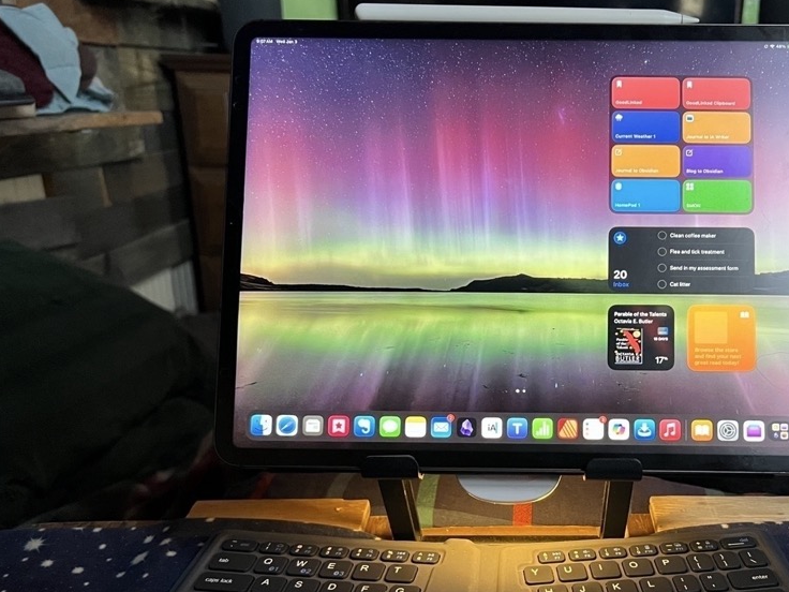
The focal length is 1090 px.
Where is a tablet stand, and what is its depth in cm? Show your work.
Position in the image: (410, 474)
Edges: (360, 472), (631, 492)
Span in the image = √((631 - 360)² + (492 - 472)²) = 272 px
Physical span ≈ 12.9 cm
Depth = focal length · physical span / span in the image = 1090 · 12.9 / 272 = 51.7 cm
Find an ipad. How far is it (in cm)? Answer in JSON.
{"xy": [523, 248], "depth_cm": 51.0}
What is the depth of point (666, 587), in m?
0.469
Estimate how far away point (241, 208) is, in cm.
50.9
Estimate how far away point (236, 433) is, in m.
0.510
